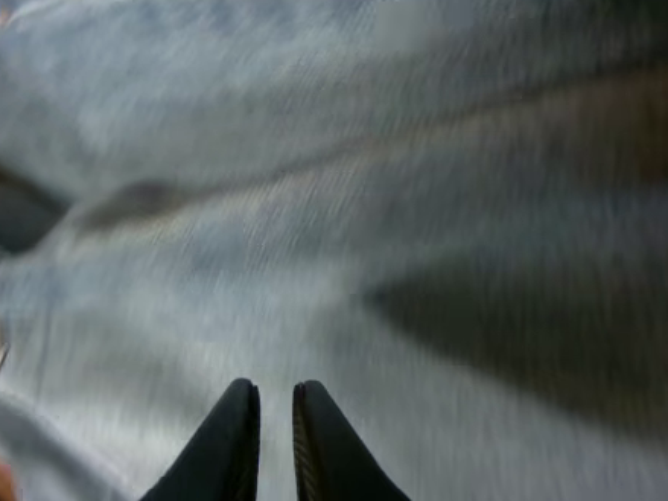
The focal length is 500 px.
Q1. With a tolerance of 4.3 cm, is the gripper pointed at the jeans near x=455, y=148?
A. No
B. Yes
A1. A

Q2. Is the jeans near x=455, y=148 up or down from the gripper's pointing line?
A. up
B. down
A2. A

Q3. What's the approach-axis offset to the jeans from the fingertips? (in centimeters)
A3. 2.1 cm

